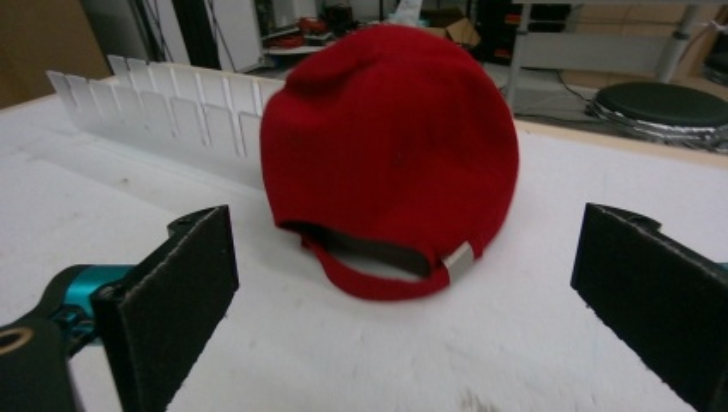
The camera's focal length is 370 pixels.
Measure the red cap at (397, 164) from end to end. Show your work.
Physical span ~ 17.8 cm
Opposite edges: (300, 64), (481, 251)
Span in pixels = sqrt((481 - 300)**2 + (251 - 64)**2) = 260 px
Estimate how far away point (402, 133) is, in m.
0.197
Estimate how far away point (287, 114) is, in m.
0.220
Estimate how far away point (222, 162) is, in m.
0.311
